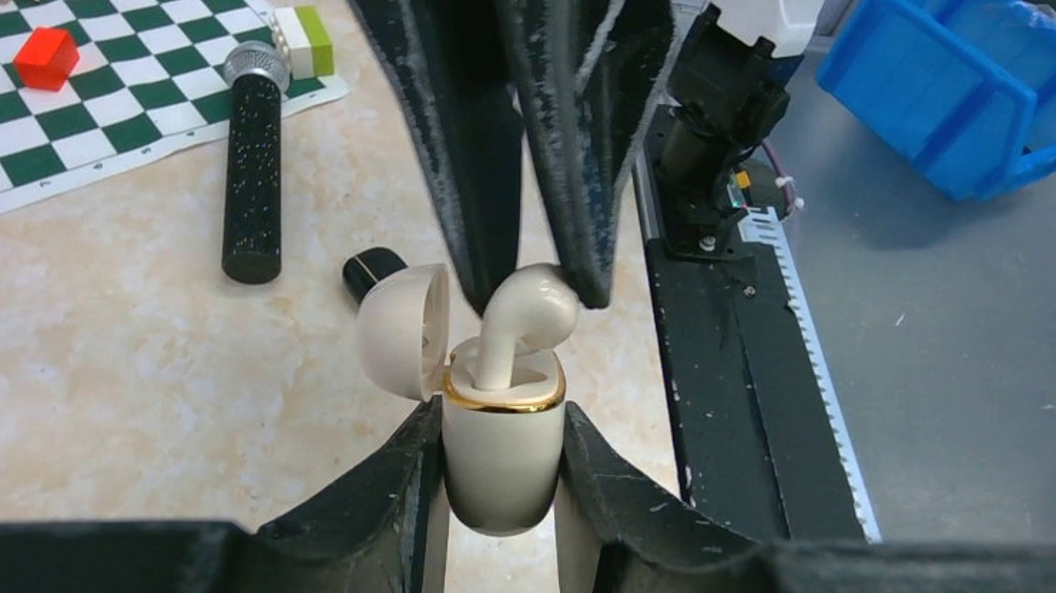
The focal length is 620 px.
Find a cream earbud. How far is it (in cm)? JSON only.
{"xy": [529, 315], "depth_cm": 10.5}
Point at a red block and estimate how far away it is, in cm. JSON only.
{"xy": [47, 59], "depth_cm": 49.9}
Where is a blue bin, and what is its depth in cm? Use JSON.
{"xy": [958, 70], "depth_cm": 56.2}
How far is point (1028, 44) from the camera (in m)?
0.621
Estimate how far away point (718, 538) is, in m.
0.072
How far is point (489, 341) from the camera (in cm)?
10.7
